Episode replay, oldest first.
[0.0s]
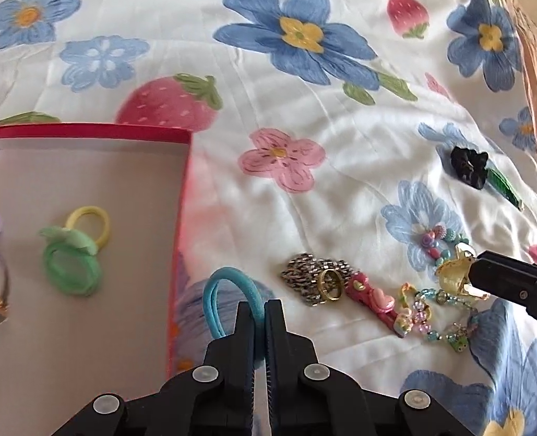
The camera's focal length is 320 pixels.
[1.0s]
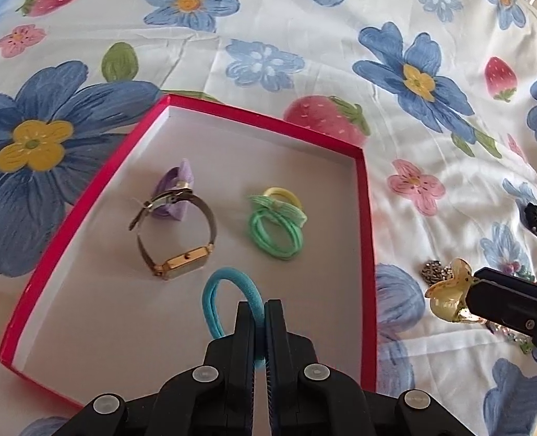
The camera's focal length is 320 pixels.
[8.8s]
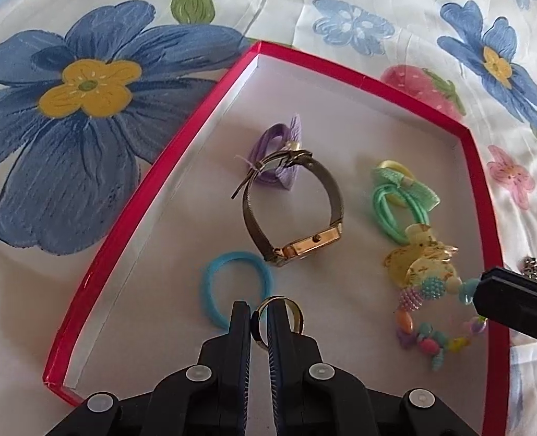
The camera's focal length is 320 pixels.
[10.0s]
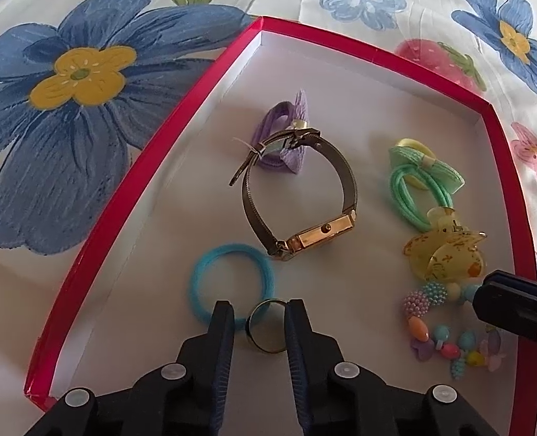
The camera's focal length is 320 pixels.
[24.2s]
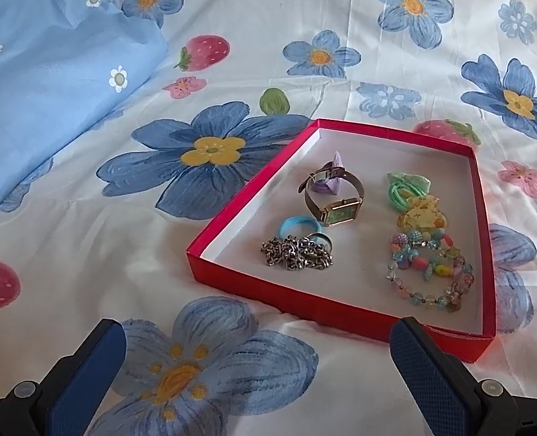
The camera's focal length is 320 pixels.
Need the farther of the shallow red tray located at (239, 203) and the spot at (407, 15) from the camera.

The spot at (407, 15) sits farther back.

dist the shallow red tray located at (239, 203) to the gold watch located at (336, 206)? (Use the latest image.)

Looks like 0.085 m.

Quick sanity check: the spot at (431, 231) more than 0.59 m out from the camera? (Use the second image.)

No

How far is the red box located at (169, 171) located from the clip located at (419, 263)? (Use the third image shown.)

Approximately 0.145 m.

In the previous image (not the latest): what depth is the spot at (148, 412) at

About 0.061 m.

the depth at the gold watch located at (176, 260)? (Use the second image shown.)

I'd say 0.194 m.

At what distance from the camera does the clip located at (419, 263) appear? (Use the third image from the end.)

Close to 0.162 m.

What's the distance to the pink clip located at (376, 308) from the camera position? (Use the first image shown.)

Estimated at 0.210 m.

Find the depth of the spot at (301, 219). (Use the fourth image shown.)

Depth: 0.162 m.

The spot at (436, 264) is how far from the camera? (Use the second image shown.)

Estimated at 0.279 m.

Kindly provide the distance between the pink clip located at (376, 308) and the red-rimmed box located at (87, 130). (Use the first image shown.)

Just about 0.275 m.

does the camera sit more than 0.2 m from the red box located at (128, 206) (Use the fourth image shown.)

No

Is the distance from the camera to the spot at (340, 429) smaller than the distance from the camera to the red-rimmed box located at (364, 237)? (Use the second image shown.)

Yes

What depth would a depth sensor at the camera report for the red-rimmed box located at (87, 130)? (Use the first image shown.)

0.243 m, roughly.

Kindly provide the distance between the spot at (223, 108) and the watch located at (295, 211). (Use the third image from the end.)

Approximately 0.093 m.

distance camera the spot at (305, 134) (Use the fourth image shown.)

Roughly 0.158 m from the viewpoint.

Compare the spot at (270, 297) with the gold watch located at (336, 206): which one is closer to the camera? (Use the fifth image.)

Pretty sure it's the spot at (270, 297).

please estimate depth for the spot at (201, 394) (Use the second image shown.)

0.071 m, roughly.

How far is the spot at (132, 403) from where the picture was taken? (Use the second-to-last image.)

I'd say 0.064 m.

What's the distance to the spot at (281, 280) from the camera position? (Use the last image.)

Maybe 0.235 m.

